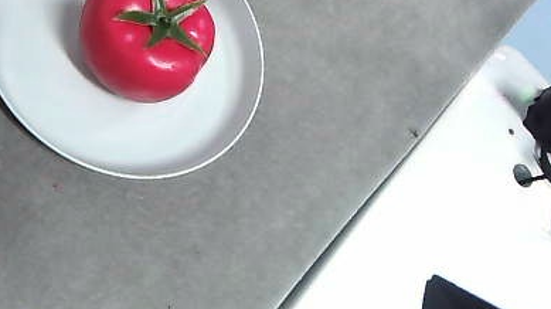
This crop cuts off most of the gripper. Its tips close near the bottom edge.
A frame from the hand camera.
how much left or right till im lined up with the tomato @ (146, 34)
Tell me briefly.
Something like 0.024 meters left.
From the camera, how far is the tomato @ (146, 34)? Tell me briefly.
I'd estimate 0.366 meters.
